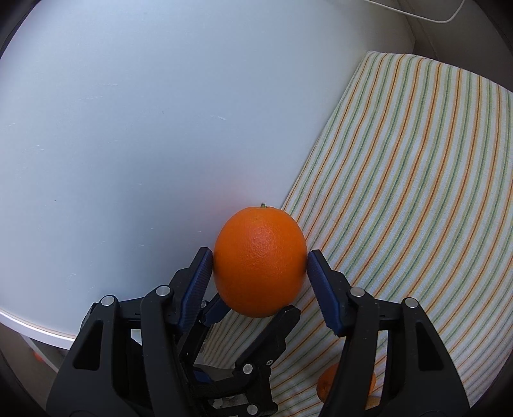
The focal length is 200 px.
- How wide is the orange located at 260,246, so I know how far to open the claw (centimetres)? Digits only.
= 5.3
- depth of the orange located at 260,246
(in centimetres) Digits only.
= 10.0
